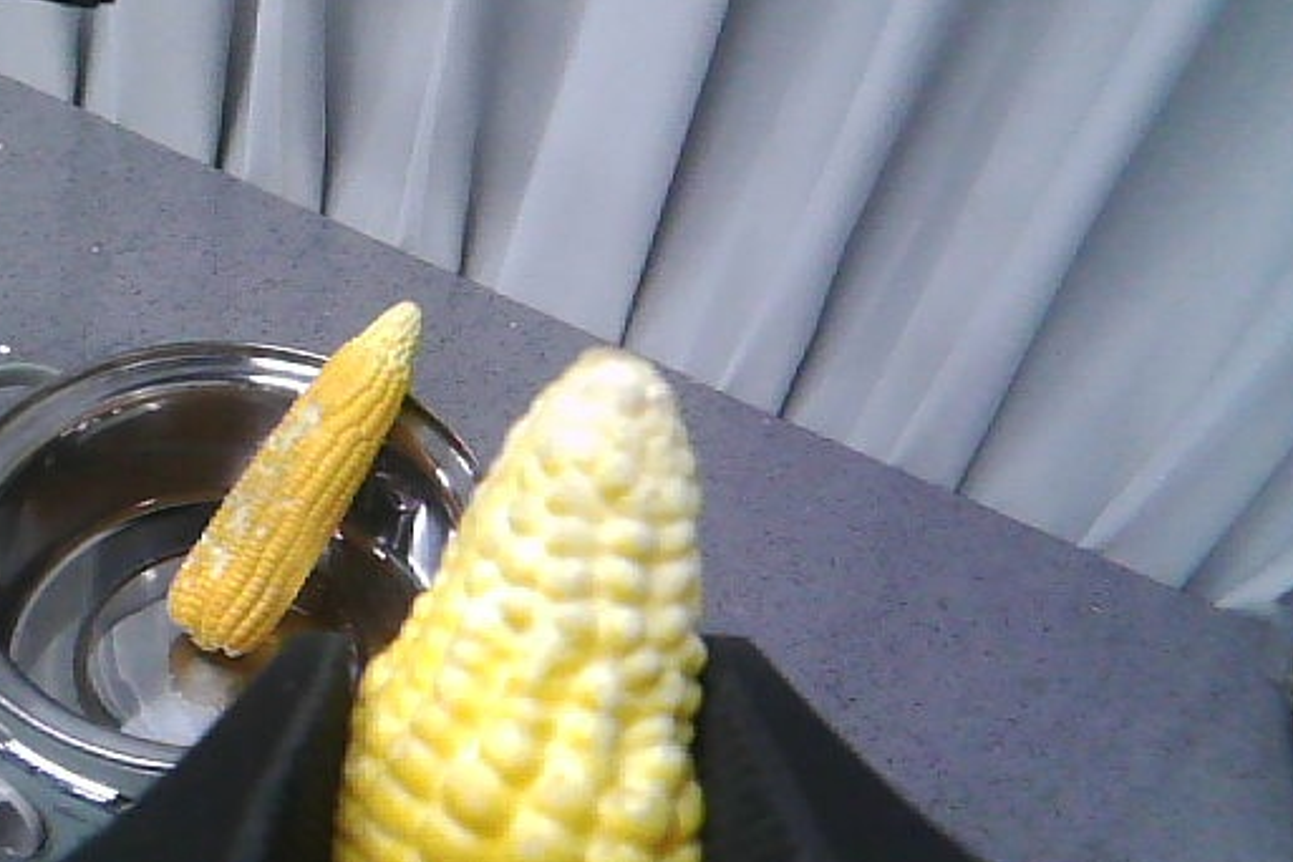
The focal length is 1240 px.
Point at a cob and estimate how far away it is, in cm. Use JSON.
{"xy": [520, 797], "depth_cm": 9.9}
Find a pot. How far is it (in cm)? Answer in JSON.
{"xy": [39, 734], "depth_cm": 44.8}
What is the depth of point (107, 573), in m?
0.602
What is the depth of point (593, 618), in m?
0.103
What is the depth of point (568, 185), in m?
0.836
